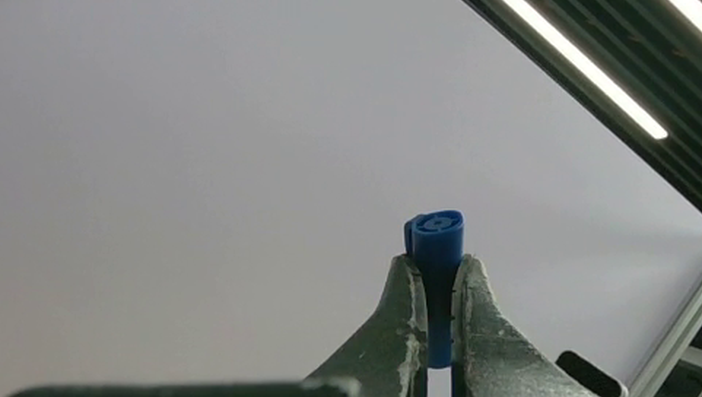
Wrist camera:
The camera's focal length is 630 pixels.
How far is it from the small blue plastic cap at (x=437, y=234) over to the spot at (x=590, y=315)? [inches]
approx. 32.1 in
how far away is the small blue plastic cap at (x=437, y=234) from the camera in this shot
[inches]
approx. 5.4 in
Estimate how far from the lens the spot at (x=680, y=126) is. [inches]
approx. 110.6 in
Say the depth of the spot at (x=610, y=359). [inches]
approx. 34.1 in
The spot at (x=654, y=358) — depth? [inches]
approx. 33.9 in
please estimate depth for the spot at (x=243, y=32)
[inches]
approx. 33.3 in
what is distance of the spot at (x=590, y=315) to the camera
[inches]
approx. 34.1 in
